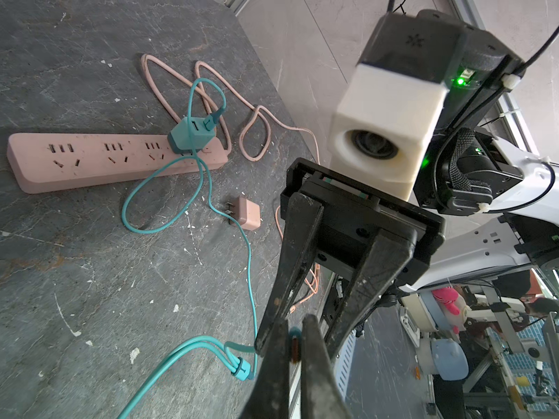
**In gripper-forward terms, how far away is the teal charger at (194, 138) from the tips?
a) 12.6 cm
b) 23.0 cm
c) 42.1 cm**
b

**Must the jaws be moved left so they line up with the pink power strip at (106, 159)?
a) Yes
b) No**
a

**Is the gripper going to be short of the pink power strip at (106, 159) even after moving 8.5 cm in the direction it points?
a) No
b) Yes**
b

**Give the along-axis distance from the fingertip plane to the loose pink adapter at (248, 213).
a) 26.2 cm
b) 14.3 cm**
a

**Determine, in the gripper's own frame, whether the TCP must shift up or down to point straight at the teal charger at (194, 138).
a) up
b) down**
a

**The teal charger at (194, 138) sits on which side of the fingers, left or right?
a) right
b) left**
b

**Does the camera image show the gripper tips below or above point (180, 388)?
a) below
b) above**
b

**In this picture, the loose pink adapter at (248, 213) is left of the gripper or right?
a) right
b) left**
b

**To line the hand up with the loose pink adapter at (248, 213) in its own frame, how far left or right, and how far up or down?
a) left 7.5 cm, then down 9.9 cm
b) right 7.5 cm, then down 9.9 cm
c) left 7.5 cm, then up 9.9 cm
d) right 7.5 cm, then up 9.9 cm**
a

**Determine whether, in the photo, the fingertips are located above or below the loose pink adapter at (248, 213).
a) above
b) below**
b

